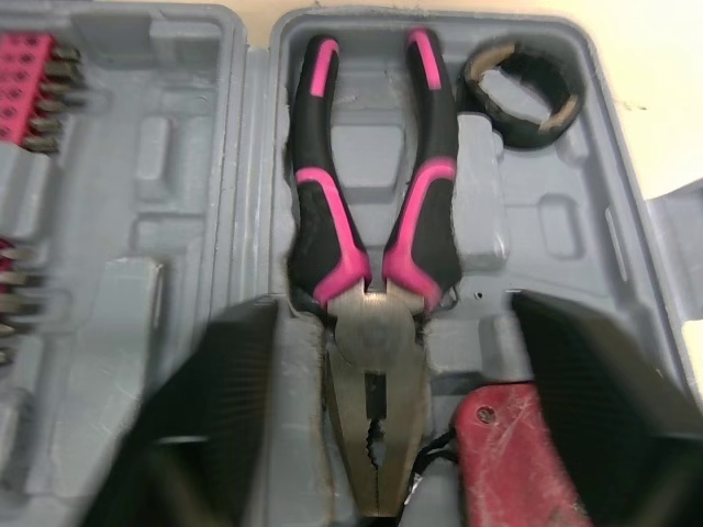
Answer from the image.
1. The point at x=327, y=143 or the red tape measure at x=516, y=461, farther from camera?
point at x=327, y=143
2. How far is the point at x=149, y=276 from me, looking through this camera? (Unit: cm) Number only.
12.0
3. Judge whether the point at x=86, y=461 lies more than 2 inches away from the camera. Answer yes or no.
Yes.
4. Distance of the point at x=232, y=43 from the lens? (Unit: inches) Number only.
5.8
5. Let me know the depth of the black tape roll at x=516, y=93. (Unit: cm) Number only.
16.0
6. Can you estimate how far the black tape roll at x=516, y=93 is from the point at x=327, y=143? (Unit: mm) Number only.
75
